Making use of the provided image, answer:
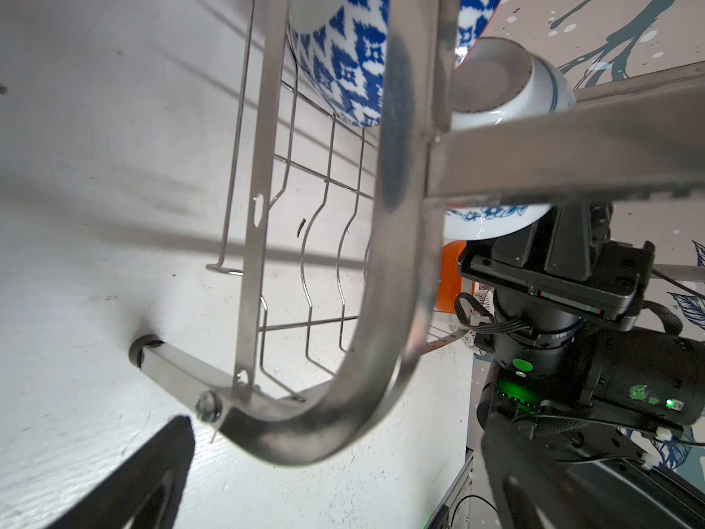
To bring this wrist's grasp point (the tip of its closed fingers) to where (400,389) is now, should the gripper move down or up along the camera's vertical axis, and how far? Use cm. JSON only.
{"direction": "up", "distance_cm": 2.3}

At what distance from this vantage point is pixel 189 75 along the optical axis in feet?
0.521

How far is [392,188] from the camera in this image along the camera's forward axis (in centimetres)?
6.2

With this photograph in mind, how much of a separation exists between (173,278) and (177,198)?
42 millimetres

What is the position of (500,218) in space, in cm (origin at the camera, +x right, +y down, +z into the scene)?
(7.8, -2.3, 16.2)

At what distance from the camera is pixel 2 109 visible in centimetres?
10.4

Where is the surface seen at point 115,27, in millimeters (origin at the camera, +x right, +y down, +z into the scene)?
(-111, -104, 130)

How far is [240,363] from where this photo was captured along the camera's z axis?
0.353 feet

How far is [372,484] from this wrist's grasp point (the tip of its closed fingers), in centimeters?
33.5

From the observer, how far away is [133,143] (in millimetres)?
139

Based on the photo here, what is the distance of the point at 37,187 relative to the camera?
114 millimetres

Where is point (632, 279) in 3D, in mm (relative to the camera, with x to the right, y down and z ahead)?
(152, 8, 171)

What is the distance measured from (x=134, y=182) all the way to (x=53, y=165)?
30 mm

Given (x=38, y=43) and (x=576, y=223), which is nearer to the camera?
(x=38, y=43)

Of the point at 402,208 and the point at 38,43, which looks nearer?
the point at 402,208

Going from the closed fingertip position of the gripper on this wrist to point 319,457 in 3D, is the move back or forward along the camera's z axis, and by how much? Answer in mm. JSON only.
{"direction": "back", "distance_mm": 22}

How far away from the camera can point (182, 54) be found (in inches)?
6.09

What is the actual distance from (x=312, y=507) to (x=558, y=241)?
0.286m

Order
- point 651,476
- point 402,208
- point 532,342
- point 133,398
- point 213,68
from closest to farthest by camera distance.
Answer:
point 402,208 < point 133,398 < point 213,68 < point 532,342 < point 651,476

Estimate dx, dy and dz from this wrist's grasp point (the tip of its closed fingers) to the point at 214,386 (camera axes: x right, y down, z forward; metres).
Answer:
(-0.042, -0.010, 0.005)

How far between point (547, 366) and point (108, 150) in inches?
12.81

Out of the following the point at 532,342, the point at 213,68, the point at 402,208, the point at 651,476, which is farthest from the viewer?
the point at 651,476

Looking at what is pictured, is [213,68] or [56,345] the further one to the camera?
[213,68]

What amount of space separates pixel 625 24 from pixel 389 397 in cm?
63.1

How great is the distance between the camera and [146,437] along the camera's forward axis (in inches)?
6.11

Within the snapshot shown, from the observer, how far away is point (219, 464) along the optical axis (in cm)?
19.2

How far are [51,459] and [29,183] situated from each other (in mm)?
111
